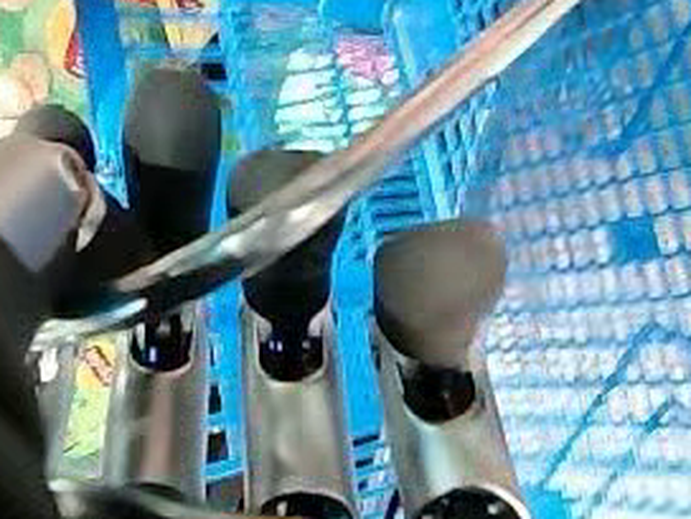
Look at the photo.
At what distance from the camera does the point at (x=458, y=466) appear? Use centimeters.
about 11.8 centimeters
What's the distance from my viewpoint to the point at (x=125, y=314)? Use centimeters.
about 10.9 centimeters
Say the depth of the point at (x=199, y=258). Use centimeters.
about 10.4 centimeters
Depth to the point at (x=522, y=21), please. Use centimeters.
about 14.1 centimeters
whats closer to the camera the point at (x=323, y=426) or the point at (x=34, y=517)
the point at (x=34, y=517)
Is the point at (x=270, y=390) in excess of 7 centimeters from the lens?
yes
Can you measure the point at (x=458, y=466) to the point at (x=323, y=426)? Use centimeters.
about 2.5 centimeters
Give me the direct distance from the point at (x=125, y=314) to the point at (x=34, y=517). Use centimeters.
about 4.7 centimeters
